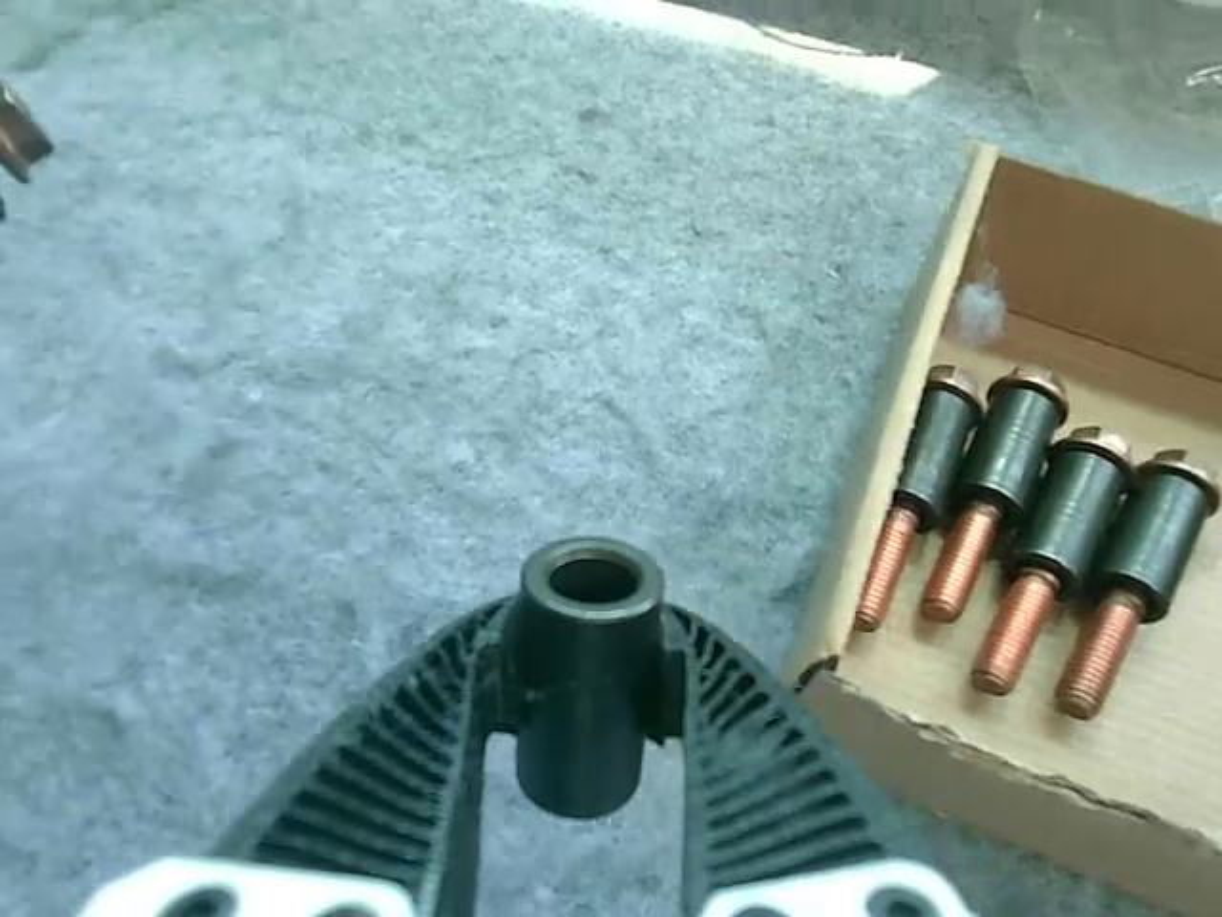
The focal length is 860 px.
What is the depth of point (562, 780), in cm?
11.8
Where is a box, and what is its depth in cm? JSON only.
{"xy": [1108, 251], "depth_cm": 23.1}
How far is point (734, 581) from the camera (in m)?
0.207
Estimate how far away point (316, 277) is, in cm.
25.0
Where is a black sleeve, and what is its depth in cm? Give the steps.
Position in the image: (589, 660)
Edge pixels: (585, 537), (585, 818)
Size in pixels = 818 - 537 = 281 px
Physical size ≈ 3.9 cm
Depth = focal length × physical size / size in pixels = 860 × 3.9 / 281 = 11.9 cm
